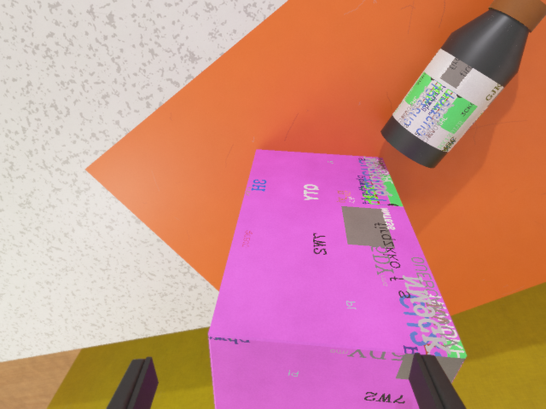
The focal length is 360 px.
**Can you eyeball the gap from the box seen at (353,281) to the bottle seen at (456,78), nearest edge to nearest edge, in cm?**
2.3

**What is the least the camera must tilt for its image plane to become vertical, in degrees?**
57

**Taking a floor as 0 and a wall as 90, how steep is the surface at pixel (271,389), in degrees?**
0

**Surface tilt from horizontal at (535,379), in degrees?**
90

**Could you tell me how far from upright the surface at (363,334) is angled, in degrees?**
0

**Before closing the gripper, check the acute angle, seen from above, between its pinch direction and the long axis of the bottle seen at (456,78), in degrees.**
62

